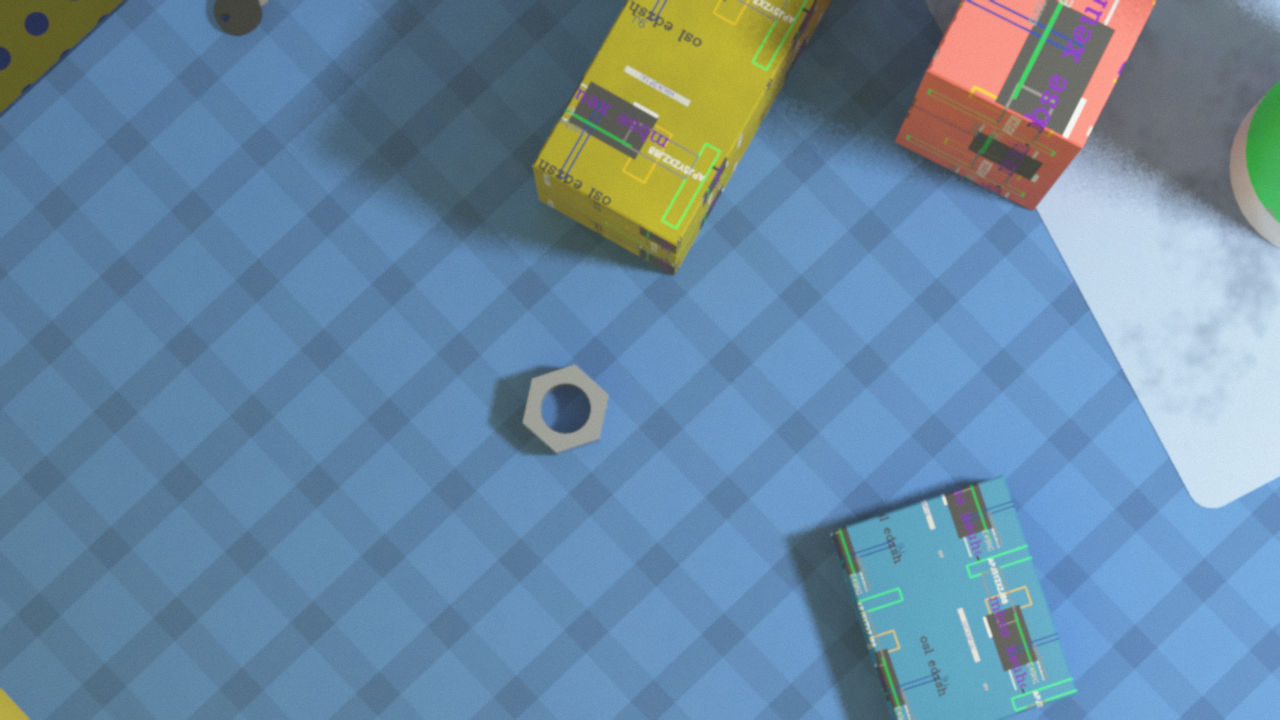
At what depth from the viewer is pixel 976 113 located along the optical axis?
1375mm

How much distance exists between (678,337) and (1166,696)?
0.250 m

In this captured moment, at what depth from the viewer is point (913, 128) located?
4.803 feet

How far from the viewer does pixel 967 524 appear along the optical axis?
1469 mm

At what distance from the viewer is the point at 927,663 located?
146.4cm

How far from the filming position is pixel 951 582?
146.7cm

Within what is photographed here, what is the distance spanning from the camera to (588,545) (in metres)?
1.496

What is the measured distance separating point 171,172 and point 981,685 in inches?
15.65

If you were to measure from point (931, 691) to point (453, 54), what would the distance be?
1.089ft

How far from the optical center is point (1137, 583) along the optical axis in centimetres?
149.5

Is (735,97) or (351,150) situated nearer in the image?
(735,97)

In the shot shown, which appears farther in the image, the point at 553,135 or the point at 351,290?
the point at 351,290

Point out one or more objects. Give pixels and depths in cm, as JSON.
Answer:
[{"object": "box", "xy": [954, 608], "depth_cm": 146.6}]

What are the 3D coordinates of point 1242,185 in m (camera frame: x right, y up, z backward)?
(0.248, 0.072, -1.489)

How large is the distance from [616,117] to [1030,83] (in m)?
0.170

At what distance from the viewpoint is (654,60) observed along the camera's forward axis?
1.418 m

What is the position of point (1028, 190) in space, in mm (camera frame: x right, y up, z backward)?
(158, 69, -1471)
